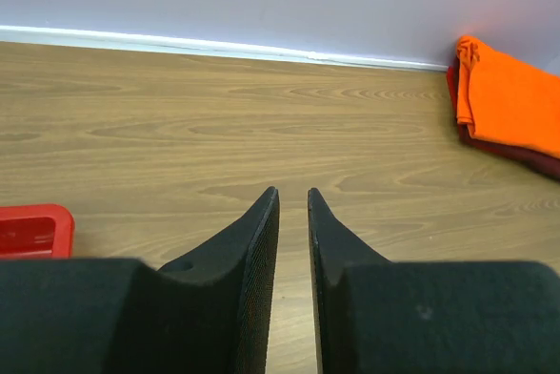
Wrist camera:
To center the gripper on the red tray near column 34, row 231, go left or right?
Left.

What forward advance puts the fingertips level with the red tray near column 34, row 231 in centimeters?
Roughly 8.2 centimetres ahead of the tips.

